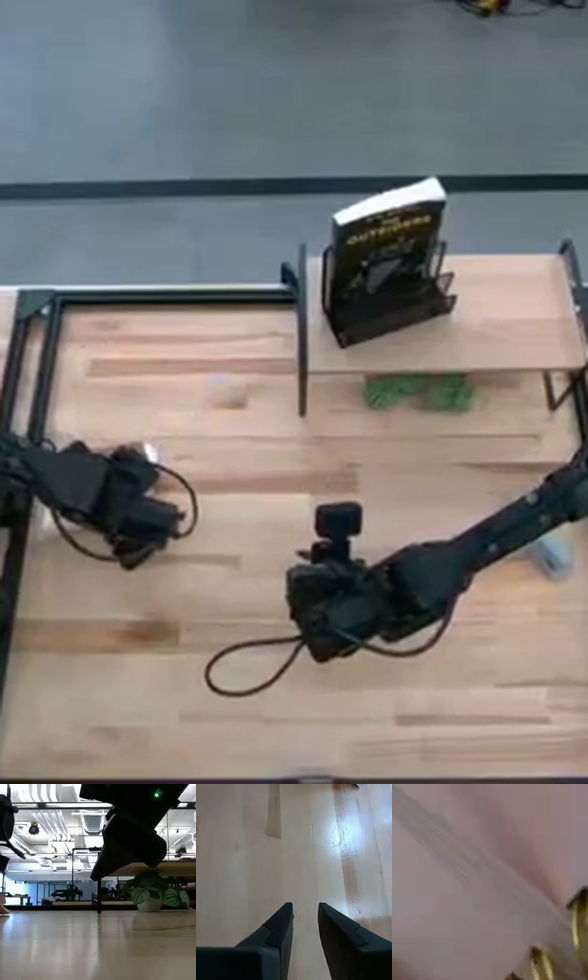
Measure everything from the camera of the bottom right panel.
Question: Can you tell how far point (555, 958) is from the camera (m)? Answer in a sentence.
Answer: From where the picture was taken, point (555, 958) is about 0.074m away.

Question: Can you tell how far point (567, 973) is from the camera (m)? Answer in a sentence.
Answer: From where the picture was taken, point (567, 973) is about 0.073m away.

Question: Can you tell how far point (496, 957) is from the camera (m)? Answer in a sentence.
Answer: From where the picture was taken, point (496, 957) is about 0.084m away.

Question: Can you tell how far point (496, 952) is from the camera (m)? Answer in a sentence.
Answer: From where the picture was taken, point (496, 952) is about 0.084m away.

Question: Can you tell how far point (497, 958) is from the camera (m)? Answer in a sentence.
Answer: From where the picture was taken, point (497, 958) is about 0.084m away.

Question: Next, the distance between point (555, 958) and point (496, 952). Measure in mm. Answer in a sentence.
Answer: The distance from point (555, 958) to point (496, 952) is 14mm.

